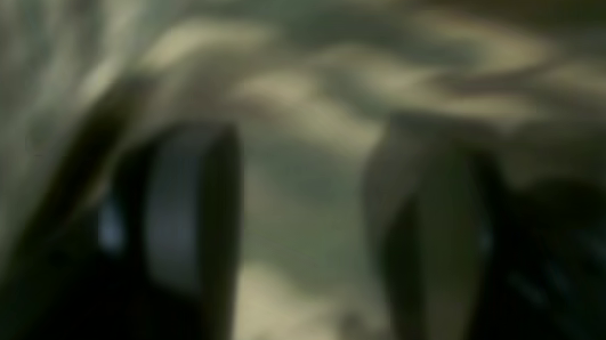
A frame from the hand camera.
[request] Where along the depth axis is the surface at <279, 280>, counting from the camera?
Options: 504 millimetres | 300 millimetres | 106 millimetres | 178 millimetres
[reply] 178 millimetres
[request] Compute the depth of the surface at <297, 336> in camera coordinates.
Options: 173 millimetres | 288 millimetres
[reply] 173 millimetres
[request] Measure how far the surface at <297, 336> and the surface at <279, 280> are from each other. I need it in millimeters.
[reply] 17 millimetres
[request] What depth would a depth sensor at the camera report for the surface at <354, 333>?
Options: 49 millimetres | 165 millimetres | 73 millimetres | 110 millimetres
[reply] 165 millimetres
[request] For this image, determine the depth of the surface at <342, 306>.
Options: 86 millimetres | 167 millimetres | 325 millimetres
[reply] 167 millimetres
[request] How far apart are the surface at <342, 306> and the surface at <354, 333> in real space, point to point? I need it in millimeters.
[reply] 8 millimetres
